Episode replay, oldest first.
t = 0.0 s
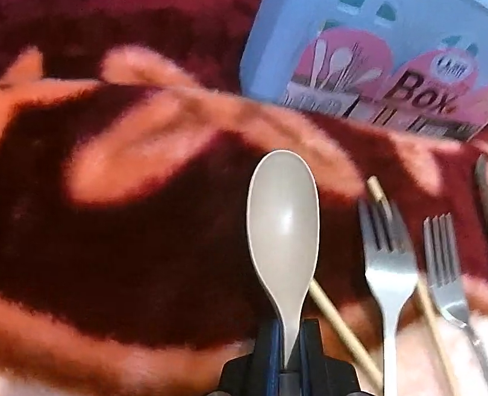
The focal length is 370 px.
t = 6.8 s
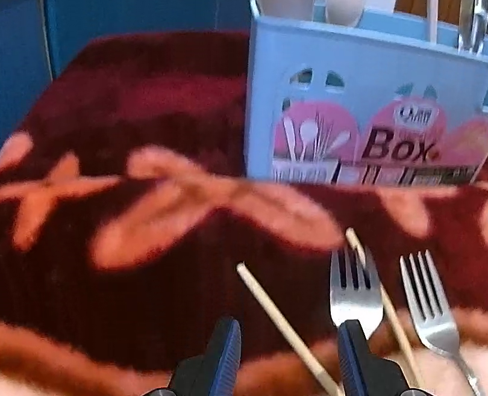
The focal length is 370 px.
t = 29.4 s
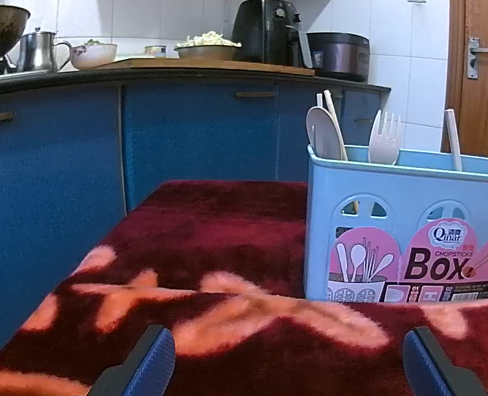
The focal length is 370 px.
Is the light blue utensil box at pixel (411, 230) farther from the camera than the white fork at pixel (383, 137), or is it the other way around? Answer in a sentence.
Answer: Between the light blue utensil box at pixel (411, 230) and the white fork at pixel (383, 137), the one lying at greater depth is the white fork.
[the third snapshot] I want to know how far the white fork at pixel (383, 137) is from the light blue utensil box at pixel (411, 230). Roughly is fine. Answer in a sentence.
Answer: A straight line from the white fork at pixel (383, 137) to the light blue utensil box at pixel (411, 230) would be 8 centimeters long.
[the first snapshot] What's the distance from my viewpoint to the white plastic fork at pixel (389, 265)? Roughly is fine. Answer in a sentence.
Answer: Looking through the camera, the white plastic fork at pixel (389, 265) is about 14 centimeters away.
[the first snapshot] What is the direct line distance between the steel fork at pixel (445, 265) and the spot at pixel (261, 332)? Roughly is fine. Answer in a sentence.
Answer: The real-world distance between the steel fork at pixel (445, 265) and the spot at pixel (261, 332) is approximately 11 centimeters.
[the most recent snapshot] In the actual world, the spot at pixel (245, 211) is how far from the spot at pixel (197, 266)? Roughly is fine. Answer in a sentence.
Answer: The vector from the spot at pixel (245, 211) to the spot at pixel (197, 266) has a length of 13 centimeters.
